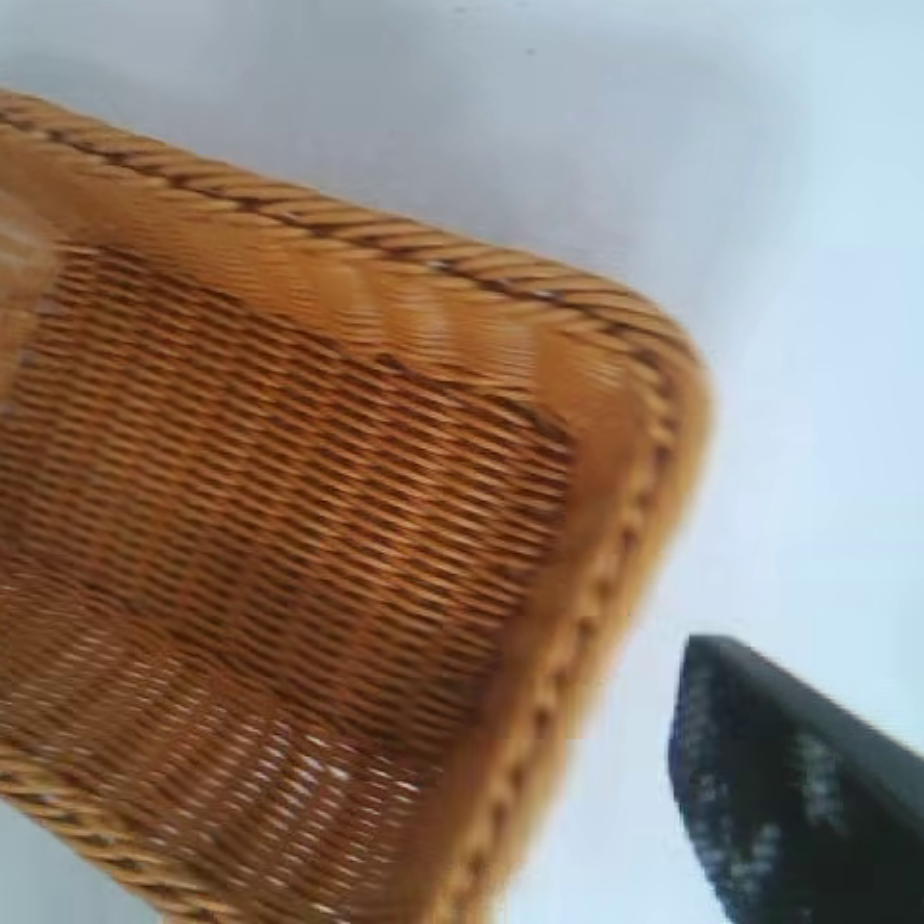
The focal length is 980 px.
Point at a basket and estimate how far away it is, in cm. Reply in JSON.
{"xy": [287, 486], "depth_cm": 32.7}
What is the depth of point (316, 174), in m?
0.338
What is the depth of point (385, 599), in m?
0.313
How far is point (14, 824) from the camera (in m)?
0.367
